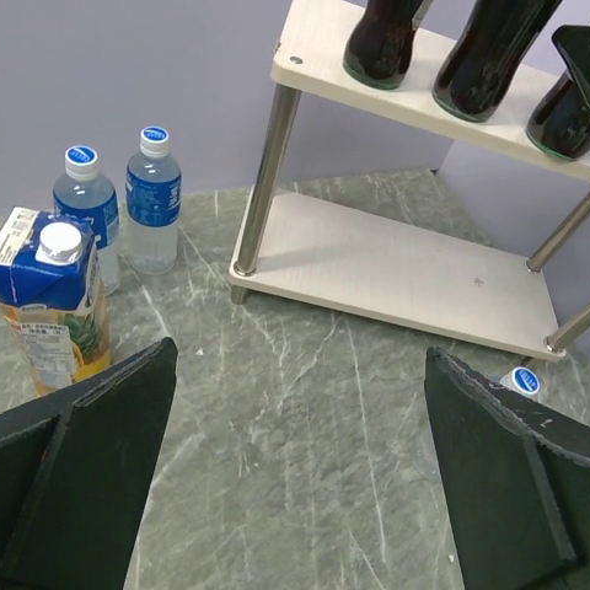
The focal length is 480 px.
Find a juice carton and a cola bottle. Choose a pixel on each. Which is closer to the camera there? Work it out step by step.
Juice carton: pixel (41, 264), depth ~ 36.4 cm
Cola bottle: pixel (379, 48), depth ~ 40.7 cm
Comparison: 36.4 < 40.7
Closer to the camera: juice carton
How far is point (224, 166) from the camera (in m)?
0.778
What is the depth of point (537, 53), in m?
0.795
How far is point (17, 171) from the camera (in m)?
0.628
